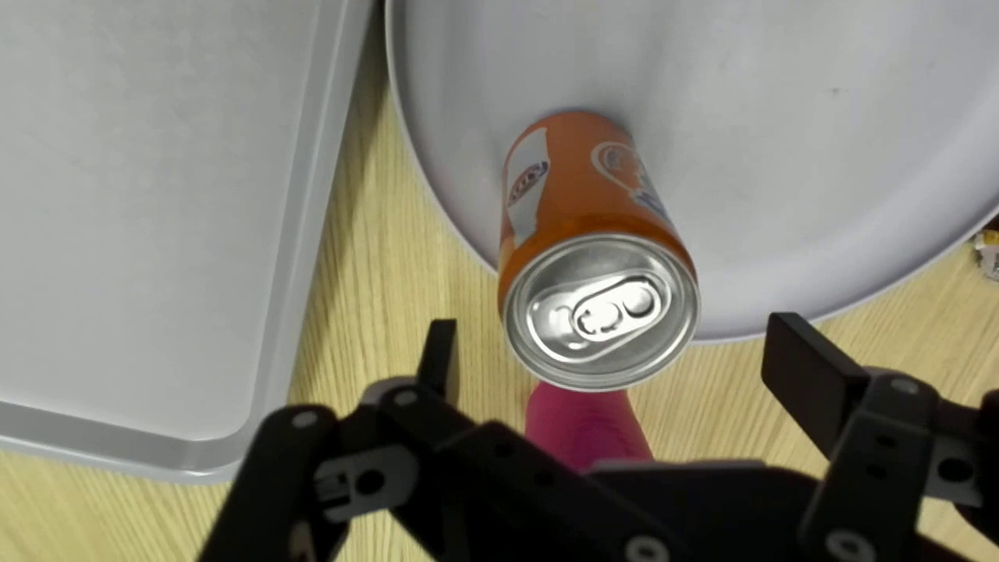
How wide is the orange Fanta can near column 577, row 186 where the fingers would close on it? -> 5.3 centimeters
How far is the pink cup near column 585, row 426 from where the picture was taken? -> 27.0 centimeters
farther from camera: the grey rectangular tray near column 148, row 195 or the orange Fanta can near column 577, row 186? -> the grey rectangular tray
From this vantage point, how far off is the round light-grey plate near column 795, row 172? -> 24.4 centimeters
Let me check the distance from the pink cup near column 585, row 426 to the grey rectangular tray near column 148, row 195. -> 22.2 centimeters
